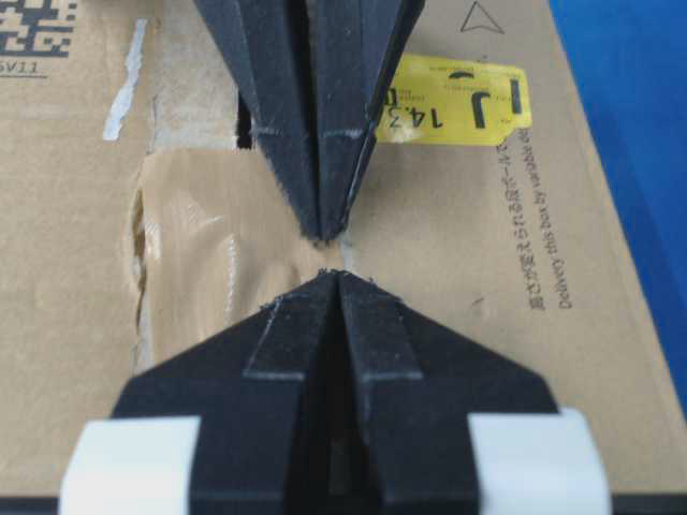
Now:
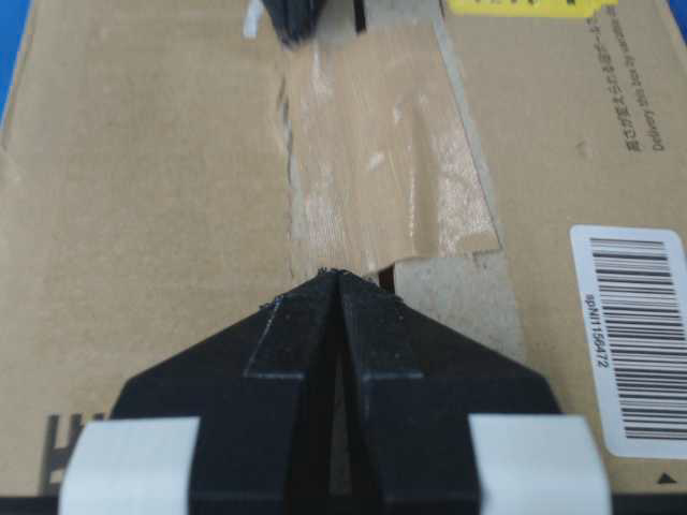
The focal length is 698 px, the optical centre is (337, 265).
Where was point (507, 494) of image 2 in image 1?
on the gripper
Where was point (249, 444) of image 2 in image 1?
on the gripper
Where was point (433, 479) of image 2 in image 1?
on the gripper
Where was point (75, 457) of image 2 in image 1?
on the gripper
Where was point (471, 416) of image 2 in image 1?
on the gripper
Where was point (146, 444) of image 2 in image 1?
on the gripper
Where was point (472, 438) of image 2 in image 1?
on the gripper
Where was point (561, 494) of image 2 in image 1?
on the gripper
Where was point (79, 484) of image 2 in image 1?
on the gripper
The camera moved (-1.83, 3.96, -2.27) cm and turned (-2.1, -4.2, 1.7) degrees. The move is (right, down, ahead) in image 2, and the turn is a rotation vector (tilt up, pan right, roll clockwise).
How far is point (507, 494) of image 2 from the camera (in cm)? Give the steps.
Match in image 1: it moves with the camera, so can't triangulate
Depth ≈ 7.9 cm
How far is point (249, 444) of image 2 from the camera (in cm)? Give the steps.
Match in image 1: it moves with the camera, so can't triangulate
Depth ≈ 8.1 cm
